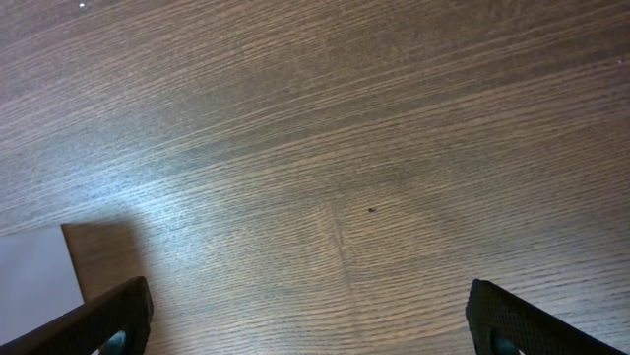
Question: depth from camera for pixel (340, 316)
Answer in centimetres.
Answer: Close to 21.3 centimetres.

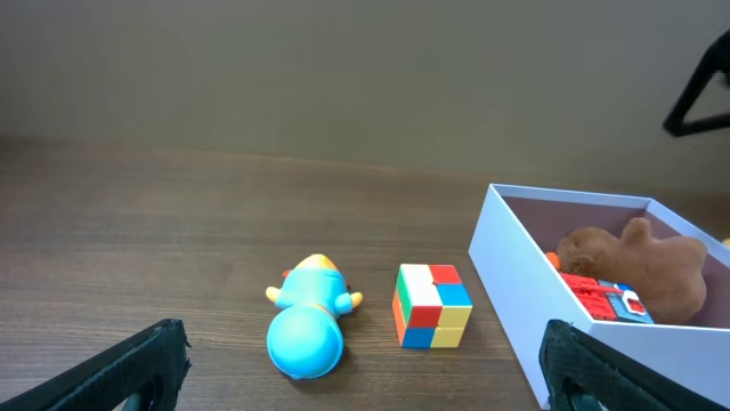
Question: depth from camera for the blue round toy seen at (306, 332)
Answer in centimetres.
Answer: Close to 24.9 centimetres.

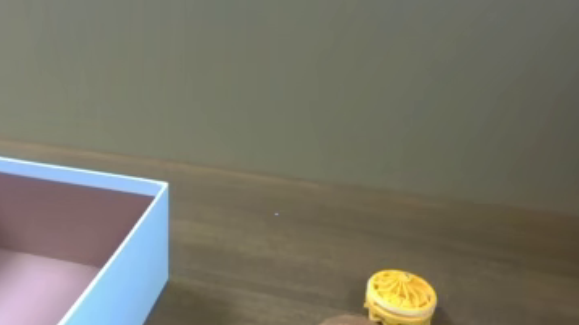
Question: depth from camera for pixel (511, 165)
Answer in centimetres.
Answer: Close to 61.5 centimetres.

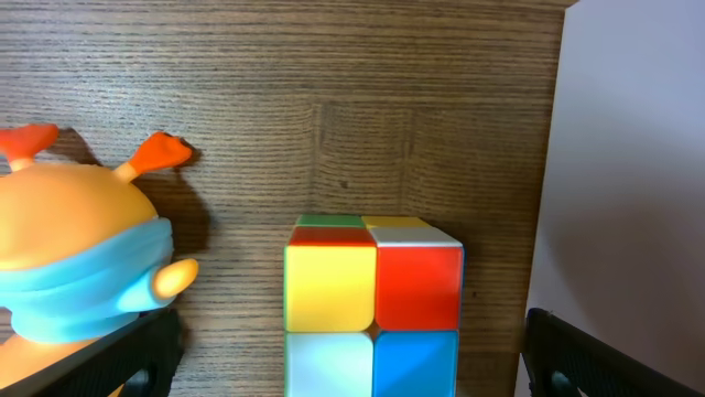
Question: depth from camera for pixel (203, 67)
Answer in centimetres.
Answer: Close to 13.8 centimetres.

